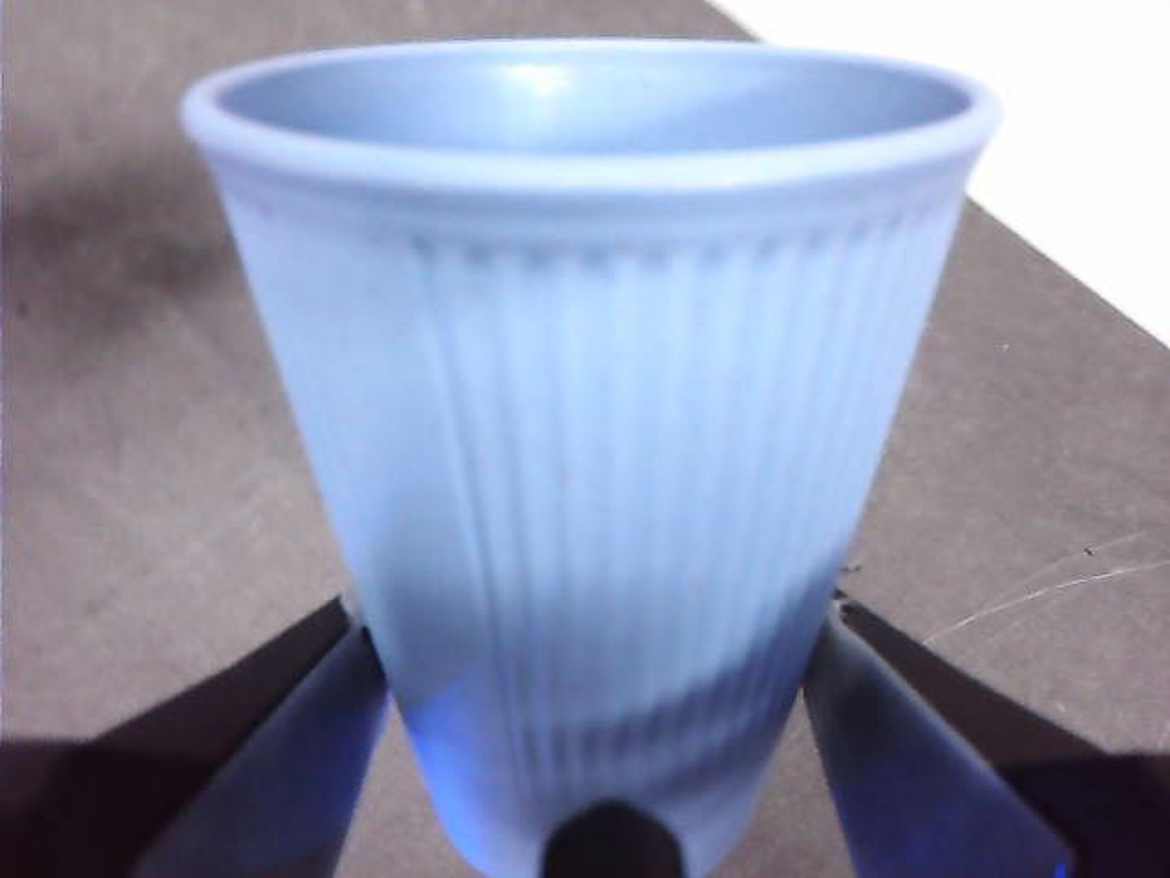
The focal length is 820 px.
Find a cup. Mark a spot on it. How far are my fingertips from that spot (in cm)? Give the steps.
Where the fingertips would meet: pixel (598, 595), depth: about 13.4 cm
Cup: pixel (596, 421), depth: about 6.3 cm
Ahead = object depth - fingertip depth = 6.3 - 13.4 = -7.1 cm
Right of the fingertips: about 0.0 cm
Down from the fingertips: about -2.7 cm
Straight-line distance = sqrt(ahead^2 + right^2 + down^2) = sqrt((-7.1)^2 + 0.0^2 + (-2.7)^2) = 7.6 cm
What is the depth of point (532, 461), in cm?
6.6
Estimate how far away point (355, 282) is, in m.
0.059
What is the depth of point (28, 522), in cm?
34.6
